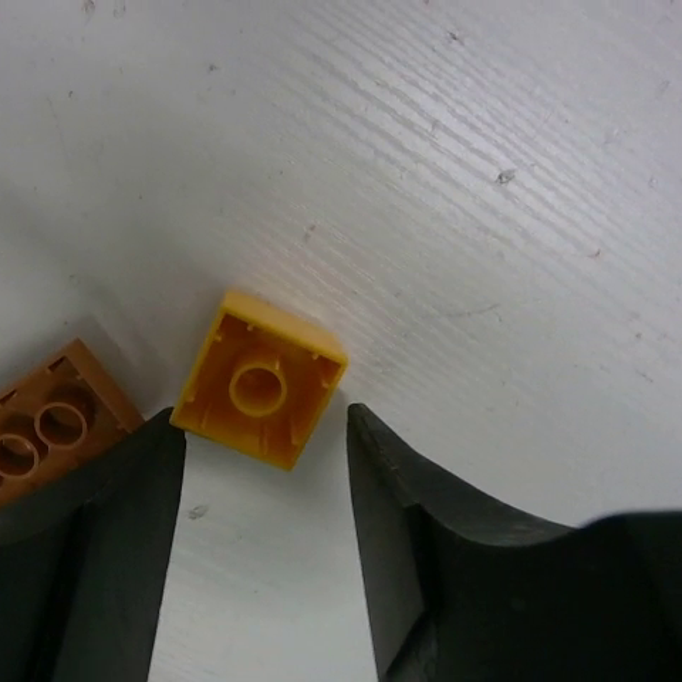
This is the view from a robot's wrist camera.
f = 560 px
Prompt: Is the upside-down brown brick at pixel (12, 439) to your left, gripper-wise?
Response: Yes

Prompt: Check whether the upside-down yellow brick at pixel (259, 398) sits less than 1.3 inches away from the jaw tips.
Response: Yes

